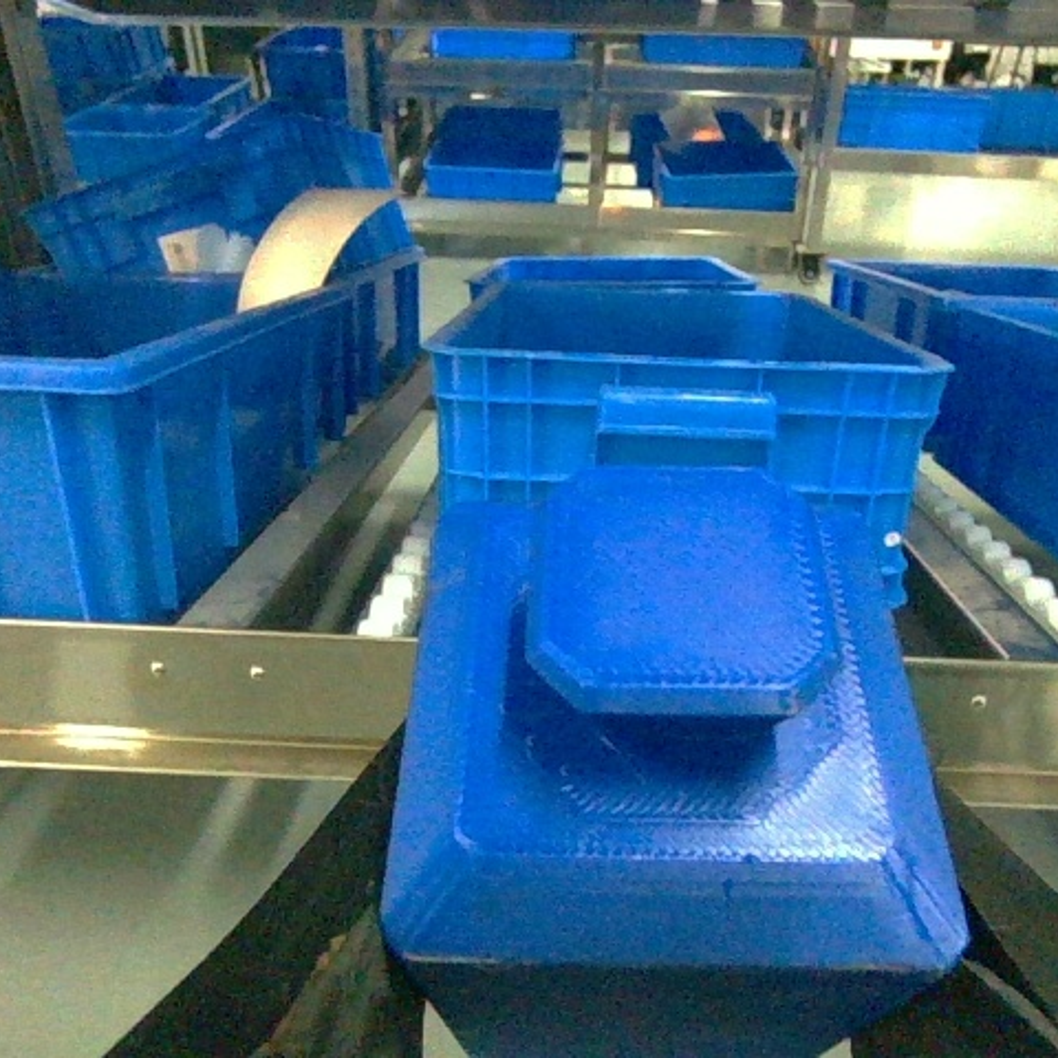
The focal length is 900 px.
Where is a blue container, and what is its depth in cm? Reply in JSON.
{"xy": [666, 847], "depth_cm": 6.2}
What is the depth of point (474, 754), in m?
0.065
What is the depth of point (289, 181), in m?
0.913
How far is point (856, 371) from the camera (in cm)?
51.8
